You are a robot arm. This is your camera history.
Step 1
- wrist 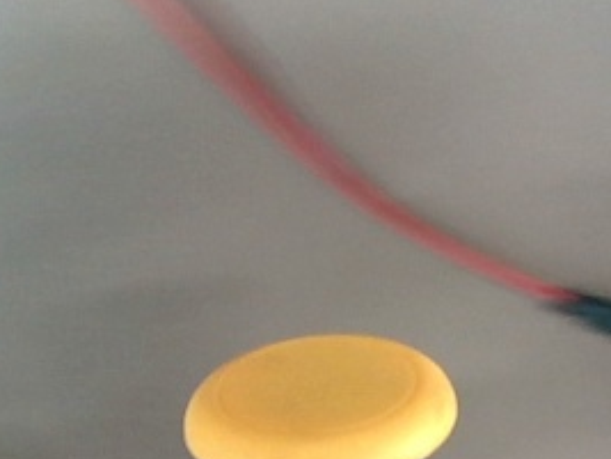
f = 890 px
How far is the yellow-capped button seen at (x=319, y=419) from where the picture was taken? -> 12.6 cm
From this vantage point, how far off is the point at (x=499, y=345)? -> 24.9 cm
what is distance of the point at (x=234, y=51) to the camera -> 23.2 cm
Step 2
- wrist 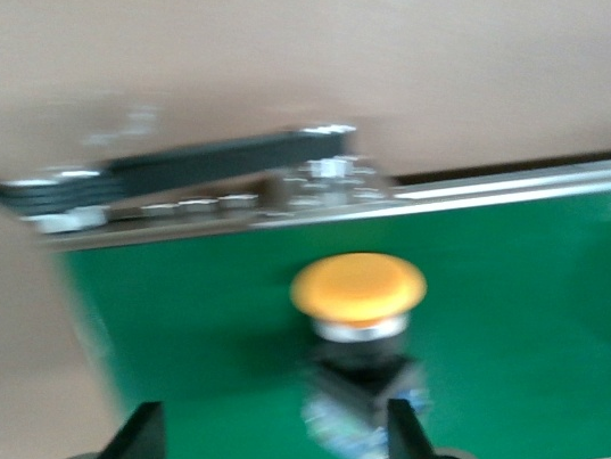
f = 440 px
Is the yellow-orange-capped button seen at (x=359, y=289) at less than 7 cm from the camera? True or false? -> False
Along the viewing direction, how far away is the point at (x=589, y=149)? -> 23.1 cm
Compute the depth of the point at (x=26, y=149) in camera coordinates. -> 21.3 cm
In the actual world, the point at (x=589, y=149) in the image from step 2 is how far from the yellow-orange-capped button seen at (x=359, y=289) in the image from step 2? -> 16.0 cm
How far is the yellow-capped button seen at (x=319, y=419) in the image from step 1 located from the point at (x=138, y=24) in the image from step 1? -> 13.8 cm
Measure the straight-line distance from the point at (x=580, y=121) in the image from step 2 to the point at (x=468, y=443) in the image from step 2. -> 17.0 cm
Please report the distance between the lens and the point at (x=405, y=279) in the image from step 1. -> 24.6 cm
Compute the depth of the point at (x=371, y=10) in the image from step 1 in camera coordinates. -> 22.5 cm
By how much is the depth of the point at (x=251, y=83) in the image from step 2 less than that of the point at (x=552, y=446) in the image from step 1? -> 5.0 cm
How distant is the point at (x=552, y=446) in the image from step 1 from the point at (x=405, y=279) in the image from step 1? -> 7.0 cm
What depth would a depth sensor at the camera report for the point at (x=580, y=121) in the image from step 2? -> 22.4 cm
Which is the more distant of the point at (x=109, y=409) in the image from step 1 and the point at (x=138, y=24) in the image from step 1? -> The point at (x=109, y=409) in the image from step 1
